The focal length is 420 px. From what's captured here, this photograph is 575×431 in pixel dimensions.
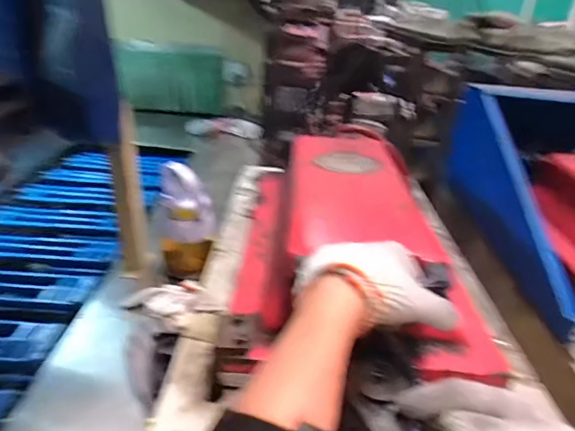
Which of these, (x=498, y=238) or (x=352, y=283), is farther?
(x=498, y=238)

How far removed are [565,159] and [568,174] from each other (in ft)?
0.099

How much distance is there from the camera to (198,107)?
2.028 metres

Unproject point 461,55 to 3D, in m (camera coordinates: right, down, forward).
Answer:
(0.907, -0.832, 2.170)

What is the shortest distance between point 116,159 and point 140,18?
140.1cm

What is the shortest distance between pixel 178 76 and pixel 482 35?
1.474m

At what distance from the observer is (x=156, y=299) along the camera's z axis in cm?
72.9

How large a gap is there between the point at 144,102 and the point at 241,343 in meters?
1.927

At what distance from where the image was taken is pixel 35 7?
505mm

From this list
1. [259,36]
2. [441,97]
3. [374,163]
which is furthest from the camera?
[441,97]

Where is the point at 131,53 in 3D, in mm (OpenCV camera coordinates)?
(-726, -755, 1944)

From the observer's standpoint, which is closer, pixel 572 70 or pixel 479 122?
pixel 479 122

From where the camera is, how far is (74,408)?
2.200 ft

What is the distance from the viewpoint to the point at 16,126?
1.782 feet

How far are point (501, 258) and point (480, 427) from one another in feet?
1.397

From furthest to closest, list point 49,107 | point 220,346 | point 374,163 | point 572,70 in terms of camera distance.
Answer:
1. point 572,70
2. point 374,163
3. point 49,107
4. point 220,346

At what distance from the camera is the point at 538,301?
0.570 meters

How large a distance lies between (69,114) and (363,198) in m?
0.437

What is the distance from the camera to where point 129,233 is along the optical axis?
2.667 ft

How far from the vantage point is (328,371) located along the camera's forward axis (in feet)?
0.893

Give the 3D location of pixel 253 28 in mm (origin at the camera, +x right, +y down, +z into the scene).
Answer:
(-144, -796, 1773)

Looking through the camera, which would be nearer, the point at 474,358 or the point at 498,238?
the point at 474,358

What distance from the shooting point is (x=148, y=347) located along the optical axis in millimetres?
650
